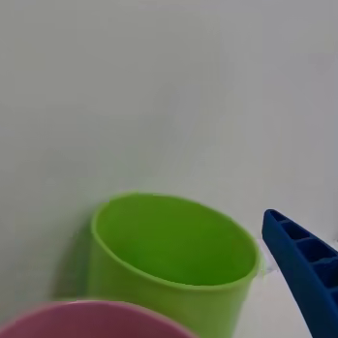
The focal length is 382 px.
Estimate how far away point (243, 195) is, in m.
0.57
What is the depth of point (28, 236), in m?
0.38
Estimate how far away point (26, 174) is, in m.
0.35
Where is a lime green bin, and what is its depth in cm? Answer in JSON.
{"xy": [171, 271], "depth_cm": 44.6}
